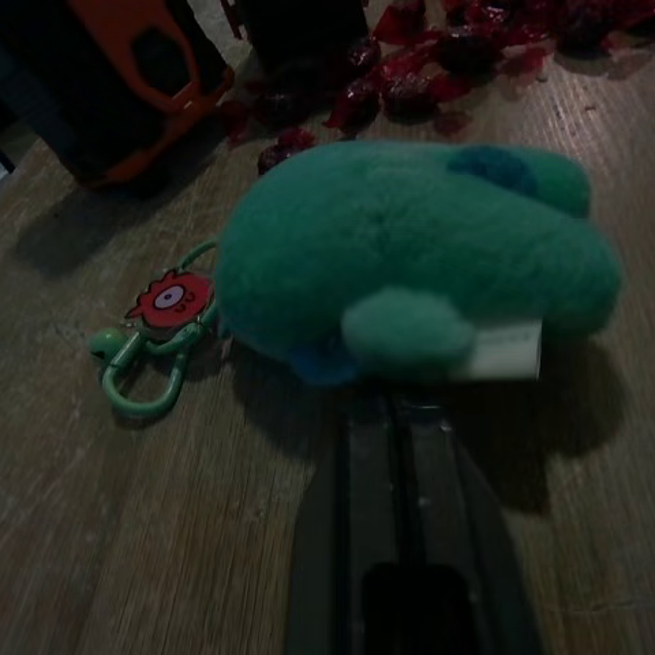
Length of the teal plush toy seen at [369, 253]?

3.2 in

